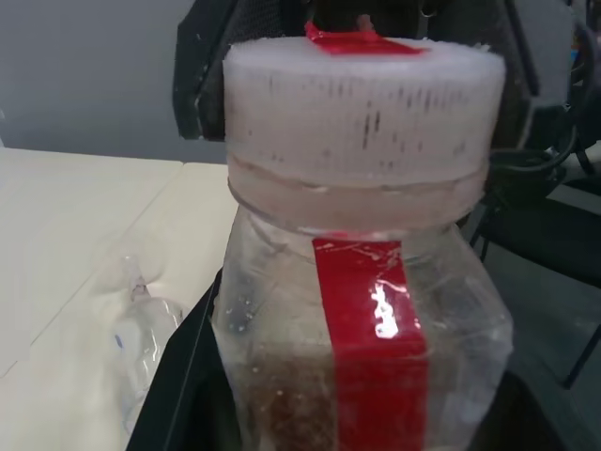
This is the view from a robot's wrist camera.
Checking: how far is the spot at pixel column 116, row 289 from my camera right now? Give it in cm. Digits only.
34.1

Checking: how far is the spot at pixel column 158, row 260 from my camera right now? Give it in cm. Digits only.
37.5

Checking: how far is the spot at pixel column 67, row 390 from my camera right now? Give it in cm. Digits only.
25.9

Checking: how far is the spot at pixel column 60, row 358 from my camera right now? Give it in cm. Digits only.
28.0

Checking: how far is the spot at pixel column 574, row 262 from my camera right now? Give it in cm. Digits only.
86.5

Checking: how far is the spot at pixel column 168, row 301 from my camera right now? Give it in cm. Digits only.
32.5

